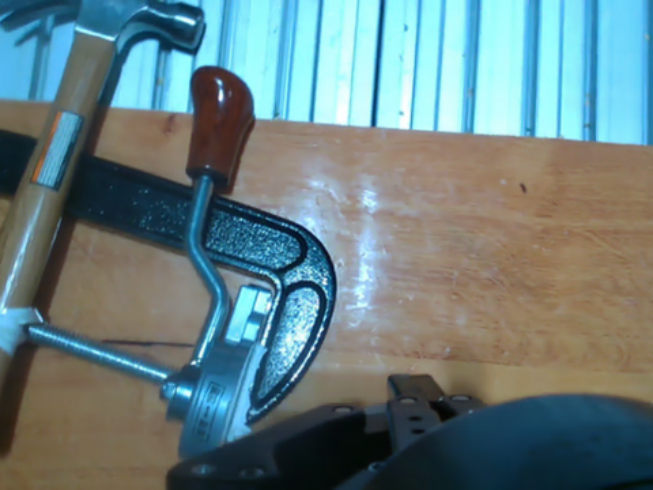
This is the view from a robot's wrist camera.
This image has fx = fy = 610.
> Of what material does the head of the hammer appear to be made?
Shiny metal
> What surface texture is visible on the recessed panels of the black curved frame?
Speckled, rough texture
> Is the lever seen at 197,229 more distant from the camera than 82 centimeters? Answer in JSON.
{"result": false}
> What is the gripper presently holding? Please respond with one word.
Nothing
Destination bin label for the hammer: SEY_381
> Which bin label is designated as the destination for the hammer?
SEY_381
